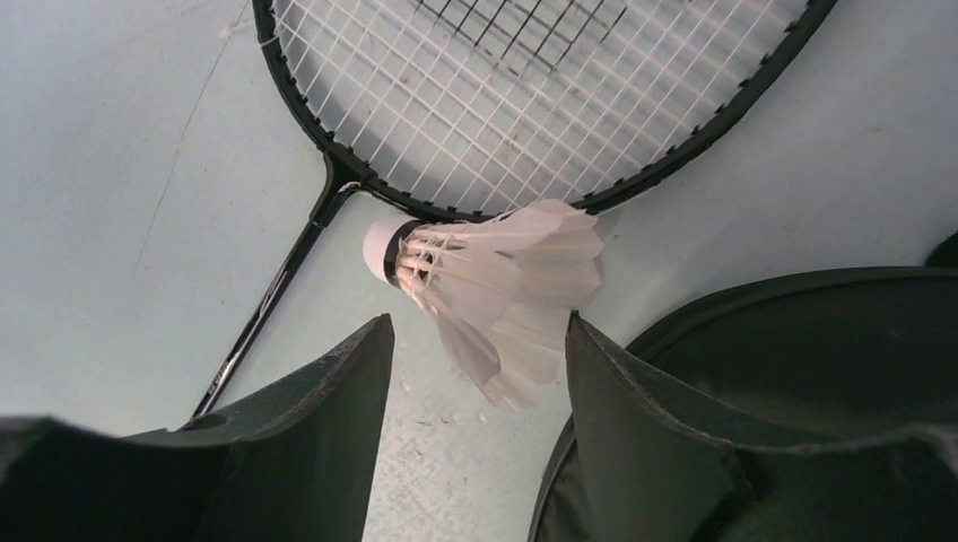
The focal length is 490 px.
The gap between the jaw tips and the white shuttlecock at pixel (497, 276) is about 23 millimetres.
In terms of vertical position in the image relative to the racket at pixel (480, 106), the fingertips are further down.
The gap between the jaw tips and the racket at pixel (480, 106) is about 80 millimetres.
